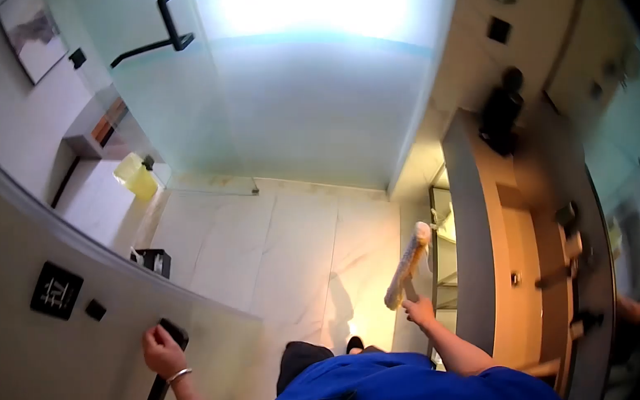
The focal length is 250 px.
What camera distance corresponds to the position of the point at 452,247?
1041 millimetres

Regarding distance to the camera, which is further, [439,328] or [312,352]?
[312,352]

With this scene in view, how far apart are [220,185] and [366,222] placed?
0.967m

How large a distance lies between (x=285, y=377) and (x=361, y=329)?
0.759m

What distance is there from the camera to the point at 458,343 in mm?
384

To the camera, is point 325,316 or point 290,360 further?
point 325,316

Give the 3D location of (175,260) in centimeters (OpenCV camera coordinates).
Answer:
(-85.8, 36.4, 131.5)

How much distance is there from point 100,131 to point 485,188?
293.8 cm

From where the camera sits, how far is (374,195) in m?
1.560

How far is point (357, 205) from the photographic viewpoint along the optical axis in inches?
60.26

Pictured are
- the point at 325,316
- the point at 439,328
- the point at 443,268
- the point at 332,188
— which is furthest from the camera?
the point at 332,188

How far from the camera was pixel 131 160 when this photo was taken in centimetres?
130.7

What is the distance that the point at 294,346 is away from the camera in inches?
28.52

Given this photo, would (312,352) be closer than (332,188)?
Yes

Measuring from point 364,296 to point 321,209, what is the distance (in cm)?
58.5

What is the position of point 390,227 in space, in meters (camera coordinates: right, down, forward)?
(0.427, 0.160, 1.477)

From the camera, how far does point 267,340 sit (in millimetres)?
1180

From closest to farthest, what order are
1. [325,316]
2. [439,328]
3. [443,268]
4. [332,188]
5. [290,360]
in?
[439,328]
[290,360]
[443,268]
[325,316]
[332,188]

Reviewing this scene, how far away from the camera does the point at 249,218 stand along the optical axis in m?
1.520

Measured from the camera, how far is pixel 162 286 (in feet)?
1.315

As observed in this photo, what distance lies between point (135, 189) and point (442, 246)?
1.904 metres

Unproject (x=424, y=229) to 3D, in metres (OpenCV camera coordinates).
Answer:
(0.246, 0.067, 0.554)

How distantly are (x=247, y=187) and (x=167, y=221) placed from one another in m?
0.601
